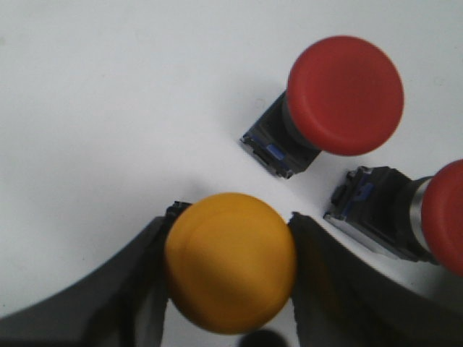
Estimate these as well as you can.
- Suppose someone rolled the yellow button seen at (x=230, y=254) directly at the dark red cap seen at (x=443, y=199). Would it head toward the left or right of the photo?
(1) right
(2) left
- (1) right
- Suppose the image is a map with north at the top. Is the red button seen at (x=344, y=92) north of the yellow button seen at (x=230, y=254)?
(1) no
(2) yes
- (2) yes
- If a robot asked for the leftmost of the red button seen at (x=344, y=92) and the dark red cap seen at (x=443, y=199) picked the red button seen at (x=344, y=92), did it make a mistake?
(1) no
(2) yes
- (1) no
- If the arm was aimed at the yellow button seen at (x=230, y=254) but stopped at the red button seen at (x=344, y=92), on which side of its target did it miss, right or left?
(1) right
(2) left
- (1) right
